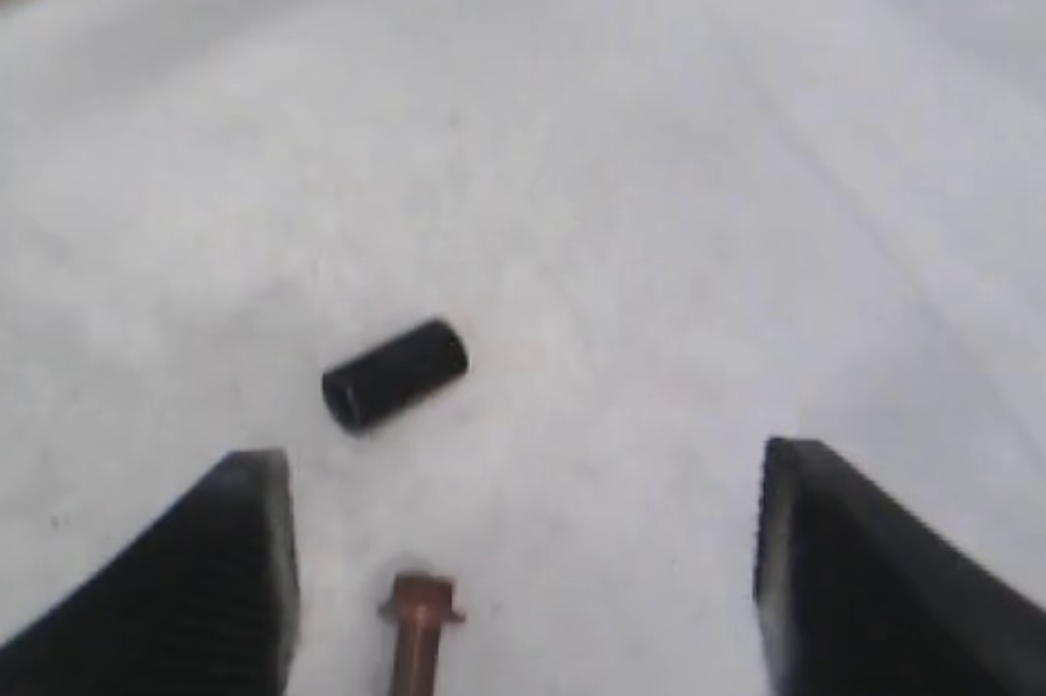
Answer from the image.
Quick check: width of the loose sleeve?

approximately 19 millimetres

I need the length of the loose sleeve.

approximately 43 millimetres

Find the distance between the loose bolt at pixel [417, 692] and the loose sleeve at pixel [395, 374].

approximately 79 millimetres

